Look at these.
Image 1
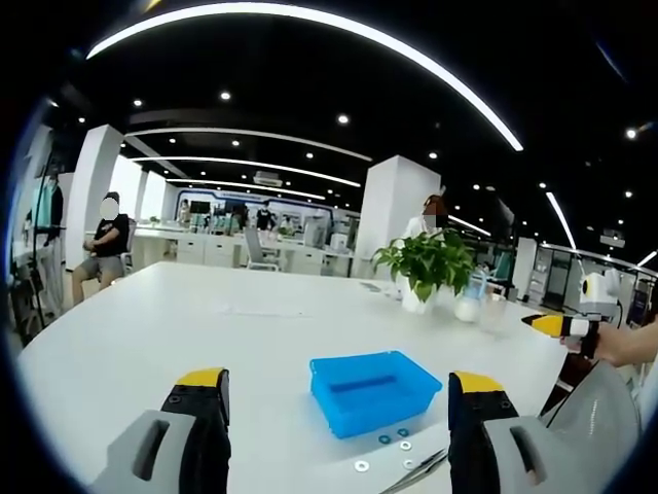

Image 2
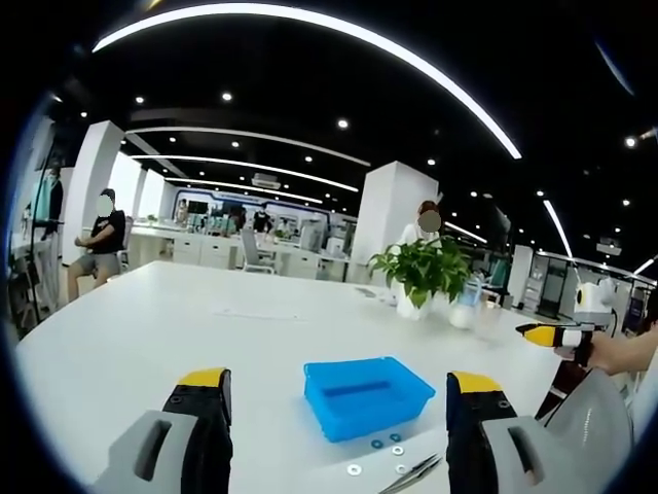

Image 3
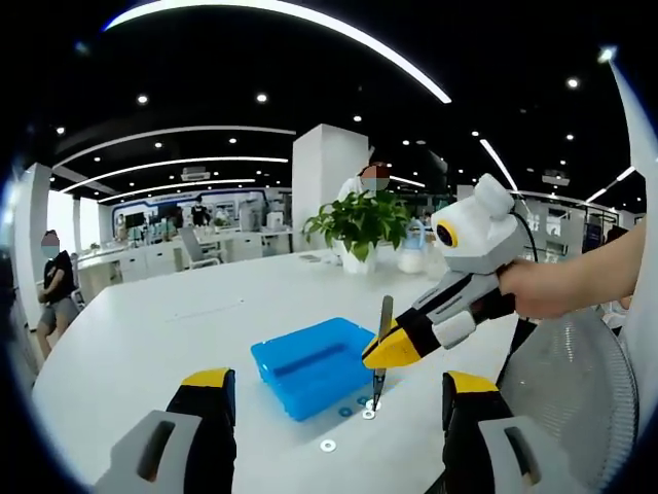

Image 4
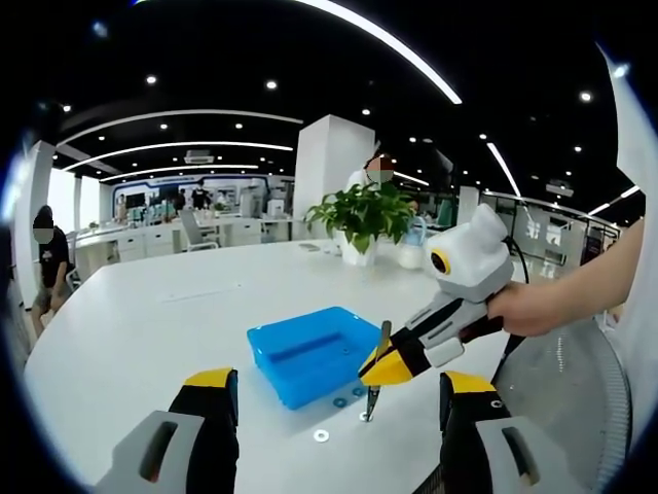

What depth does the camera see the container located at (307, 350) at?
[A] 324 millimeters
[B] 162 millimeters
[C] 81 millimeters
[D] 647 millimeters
A
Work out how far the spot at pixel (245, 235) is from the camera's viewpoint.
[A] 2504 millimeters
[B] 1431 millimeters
A
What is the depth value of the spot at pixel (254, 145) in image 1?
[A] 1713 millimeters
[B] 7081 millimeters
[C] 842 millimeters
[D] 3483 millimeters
D
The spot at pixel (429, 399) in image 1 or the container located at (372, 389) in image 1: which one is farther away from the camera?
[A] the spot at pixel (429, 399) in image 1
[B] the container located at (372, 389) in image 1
B
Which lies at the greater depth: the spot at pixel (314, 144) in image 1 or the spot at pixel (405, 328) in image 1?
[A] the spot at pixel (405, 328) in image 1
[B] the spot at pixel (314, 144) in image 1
B
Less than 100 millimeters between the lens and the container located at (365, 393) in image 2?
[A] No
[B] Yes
A
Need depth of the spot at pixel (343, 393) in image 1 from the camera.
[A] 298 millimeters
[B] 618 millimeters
A
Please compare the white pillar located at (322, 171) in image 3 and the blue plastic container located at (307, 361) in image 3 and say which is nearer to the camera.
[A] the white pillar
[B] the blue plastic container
B
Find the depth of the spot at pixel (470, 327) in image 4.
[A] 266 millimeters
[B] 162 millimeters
B
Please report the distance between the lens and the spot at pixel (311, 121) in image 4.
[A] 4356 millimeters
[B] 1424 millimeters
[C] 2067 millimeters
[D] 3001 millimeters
D
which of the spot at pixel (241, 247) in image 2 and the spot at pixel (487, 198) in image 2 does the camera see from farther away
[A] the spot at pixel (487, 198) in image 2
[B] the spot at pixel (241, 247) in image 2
A
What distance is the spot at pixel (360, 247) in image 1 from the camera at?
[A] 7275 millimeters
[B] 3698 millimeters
B
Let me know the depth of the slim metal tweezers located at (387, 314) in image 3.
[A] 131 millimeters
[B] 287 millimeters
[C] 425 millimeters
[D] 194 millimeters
D
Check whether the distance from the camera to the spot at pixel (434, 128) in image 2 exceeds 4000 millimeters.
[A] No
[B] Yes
A
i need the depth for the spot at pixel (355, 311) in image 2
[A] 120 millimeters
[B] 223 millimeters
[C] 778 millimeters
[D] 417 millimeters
C
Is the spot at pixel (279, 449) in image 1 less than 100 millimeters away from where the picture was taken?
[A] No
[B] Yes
A
